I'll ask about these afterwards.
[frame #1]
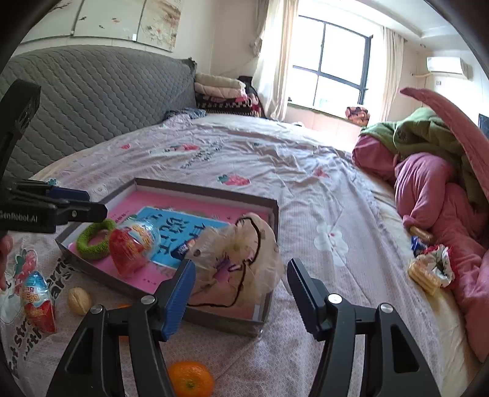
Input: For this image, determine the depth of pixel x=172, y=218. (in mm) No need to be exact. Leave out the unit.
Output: 298
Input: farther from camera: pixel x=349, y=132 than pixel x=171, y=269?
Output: Yes.
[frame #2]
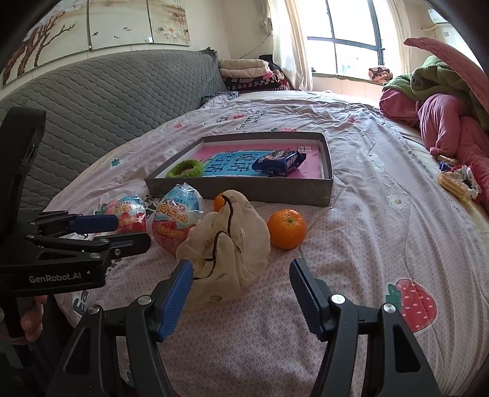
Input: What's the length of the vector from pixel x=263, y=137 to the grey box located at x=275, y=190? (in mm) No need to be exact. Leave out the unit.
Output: 238
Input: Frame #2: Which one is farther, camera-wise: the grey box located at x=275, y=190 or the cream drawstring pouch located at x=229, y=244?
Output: grey box
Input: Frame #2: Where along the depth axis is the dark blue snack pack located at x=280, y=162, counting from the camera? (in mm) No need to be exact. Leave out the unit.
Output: 267
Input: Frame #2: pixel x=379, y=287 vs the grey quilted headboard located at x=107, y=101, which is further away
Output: grey quilted headboard located at x=107, y=101
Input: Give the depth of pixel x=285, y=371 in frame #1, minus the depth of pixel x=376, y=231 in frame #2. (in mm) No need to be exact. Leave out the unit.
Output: -51
